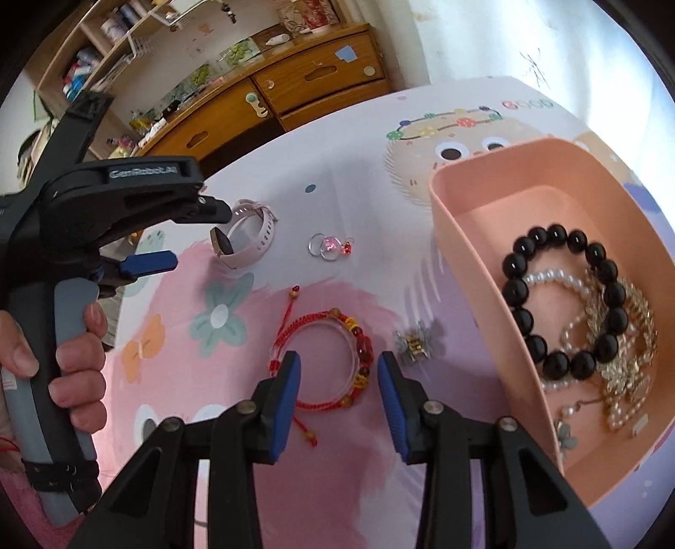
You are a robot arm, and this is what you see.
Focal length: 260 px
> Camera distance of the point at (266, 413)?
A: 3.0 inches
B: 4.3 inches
A
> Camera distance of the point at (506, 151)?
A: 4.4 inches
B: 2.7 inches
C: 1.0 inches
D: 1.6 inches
A
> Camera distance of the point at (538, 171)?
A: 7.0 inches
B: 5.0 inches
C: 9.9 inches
B
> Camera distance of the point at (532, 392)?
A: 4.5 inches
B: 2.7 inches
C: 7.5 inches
B
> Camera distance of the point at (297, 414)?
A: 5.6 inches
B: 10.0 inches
A
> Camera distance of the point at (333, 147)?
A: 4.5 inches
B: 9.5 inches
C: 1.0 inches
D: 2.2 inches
B
